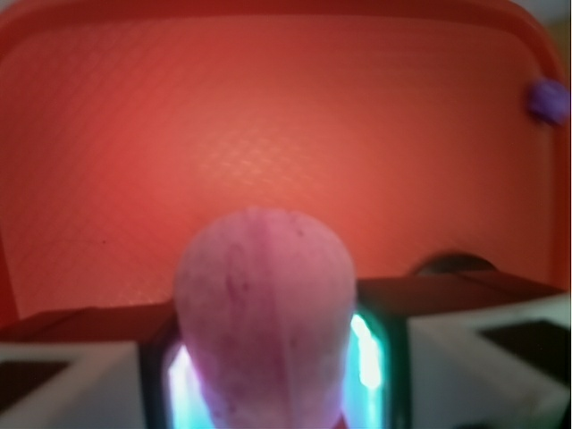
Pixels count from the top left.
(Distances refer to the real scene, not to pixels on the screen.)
What is the direct line distance between point x=96, y=288 and point x=424, y=221?
Answer:
20.2 cm
What is the direct line distance between point x=231, y=34 and point x=450, y=151?
Answer:
14.9 cm
What is the direct line distance between point x=267, y=169 and point x=113, y=80?
Answer:
9.4 cm
